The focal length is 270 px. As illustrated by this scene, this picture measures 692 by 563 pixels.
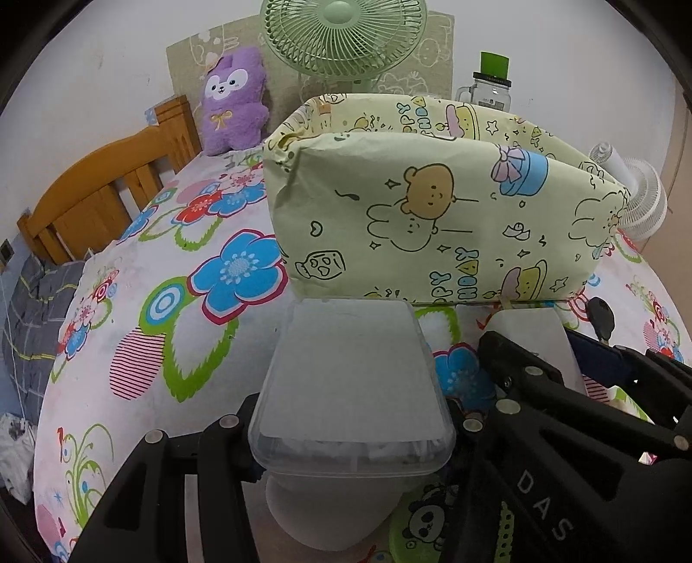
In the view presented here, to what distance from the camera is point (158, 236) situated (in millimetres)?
233

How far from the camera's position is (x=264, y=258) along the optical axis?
0.625 ft

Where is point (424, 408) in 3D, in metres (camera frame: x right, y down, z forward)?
(0.022, 0.031, 0.071)

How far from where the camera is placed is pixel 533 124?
15.0 centimetres

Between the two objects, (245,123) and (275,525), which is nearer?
(275,525)

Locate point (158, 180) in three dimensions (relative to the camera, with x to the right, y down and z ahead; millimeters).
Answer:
(-473, -305, 485)

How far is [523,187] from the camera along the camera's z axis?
0.083m

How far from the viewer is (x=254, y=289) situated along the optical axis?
171mm

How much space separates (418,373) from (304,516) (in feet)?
0.251

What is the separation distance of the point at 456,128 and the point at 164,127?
0.565m

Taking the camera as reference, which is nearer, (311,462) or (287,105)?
(311,462)

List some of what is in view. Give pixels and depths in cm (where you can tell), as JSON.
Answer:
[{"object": "purple plush", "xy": [235, 103], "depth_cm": 33.3}, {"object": "green fan", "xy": [343, 34]}, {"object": "glass jar", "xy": [491, 90]}, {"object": "floral bedspread", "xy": [143, 269], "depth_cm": 20.0}, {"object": "clear plastic container", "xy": [350, 381]}]

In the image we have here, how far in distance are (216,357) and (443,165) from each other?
149mm

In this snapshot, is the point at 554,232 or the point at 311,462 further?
the point at 554,232

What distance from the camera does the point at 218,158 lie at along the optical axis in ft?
1.270

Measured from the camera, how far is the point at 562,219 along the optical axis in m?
0.092

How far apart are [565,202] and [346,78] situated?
338 millimetres

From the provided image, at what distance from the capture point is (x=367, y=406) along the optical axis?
72 millimetres
